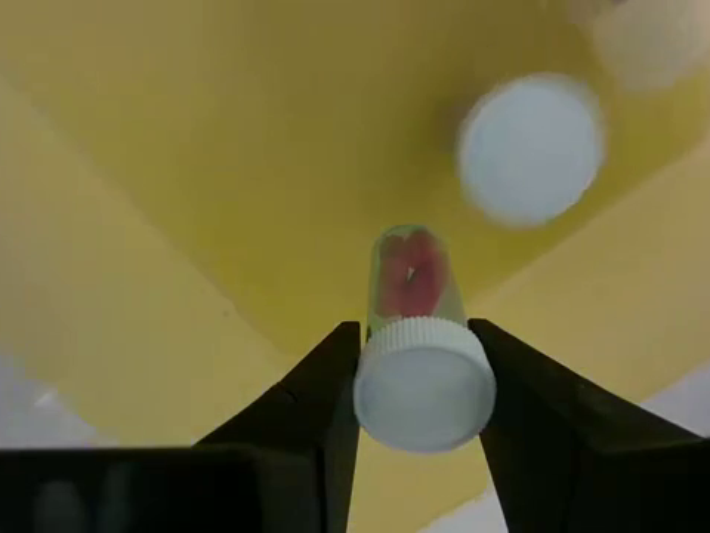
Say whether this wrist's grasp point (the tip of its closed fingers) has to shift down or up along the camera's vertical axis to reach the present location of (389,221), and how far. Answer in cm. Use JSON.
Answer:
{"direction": "up", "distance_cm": 3.2}

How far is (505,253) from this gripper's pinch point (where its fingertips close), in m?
0.061

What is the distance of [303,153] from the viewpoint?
0.151 metres

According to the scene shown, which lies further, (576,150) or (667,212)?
(667,212)

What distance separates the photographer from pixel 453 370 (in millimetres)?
80

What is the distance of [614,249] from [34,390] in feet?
0.707

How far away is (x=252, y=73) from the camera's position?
0.147m

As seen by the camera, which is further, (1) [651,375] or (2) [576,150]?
(1) [651,375]

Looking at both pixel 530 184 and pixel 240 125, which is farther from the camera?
pixel 240 125

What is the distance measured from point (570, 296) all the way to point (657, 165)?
1.92 inches

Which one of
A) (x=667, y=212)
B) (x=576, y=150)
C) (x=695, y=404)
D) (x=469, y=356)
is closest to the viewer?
(x=469, y=356)

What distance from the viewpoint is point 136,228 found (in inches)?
6.46

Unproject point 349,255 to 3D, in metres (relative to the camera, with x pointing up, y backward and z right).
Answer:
(0.004, -0.160, -0.001)

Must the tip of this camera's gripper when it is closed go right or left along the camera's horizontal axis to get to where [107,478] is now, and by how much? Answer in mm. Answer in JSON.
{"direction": "left", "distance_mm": 34}

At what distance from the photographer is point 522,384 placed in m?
0.078

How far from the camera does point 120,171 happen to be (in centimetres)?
16.1

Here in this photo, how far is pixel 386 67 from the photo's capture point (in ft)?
0.462

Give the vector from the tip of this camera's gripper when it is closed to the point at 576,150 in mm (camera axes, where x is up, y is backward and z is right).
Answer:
(47, -7, 39)

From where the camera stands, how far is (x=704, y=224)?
0.145 m

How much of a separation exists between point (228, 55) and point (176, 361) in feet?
0.346

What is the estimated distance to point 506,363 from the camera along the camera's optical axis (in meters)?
0.084

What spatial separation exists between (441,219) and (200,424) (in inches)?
4.67

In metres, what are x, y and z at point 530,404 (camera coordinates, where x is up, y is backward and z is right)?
(-0.022, -0.076, 0.028)

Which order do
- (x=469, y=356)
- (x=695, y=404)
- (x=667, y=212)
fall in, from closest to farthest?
(x=469, y=356)
(x=667, y=212)
(x=695, y=404)

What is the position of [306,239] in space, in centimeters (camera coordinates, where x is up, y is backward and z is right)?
(0.9, -16.0, -1.6)

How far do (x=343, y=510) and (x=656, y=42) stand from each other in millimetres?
145

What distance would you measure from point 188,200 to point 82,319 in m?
0.060
